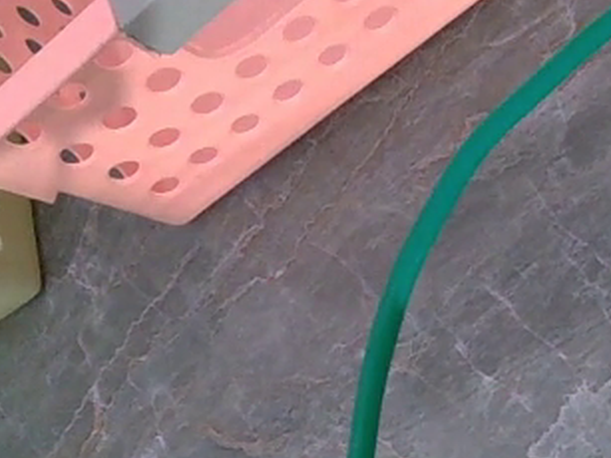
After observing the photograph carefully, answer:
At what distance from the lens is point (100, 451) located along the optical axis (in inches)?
9.39

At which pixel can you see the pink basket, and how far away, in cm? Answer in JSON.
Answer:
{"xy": [8, 6], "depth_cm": 24.0}

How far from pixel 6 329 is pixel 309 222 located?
12.8 centimetres

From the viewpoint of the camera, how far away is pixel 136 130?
18.9 cm

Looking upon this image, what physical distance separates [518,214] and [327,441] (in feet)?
0.242

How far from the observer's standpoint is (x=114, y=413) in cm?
23.9

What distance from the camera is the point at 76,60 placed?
0.495ft

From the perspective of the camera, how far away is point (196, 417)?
0.221 m

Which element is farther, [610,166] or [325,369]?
[325,369]

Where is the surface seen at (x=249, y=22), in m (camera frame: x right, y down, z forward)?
(-0.012, -0.045, 0.170)

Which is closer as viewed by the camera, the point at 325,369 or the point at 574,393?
the point at 574,393

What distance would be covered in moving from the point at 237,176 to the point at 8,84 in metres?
0.077

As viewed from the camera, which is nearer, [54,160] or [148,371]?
[54,160]

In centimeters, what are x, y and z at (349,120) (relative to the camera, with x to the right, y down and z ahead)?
(1.2, -3.0, 21.6)

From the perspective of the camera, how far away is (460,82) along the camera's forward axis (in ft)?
0.653

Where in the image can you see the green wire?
[488, 134]

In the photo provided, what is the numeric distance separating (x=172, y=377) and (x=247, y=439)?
1.33 inches

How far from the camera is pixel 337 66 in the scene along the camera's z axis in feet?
0.649

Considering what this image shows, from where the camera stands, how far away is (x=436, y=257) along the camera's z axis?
0.626ft
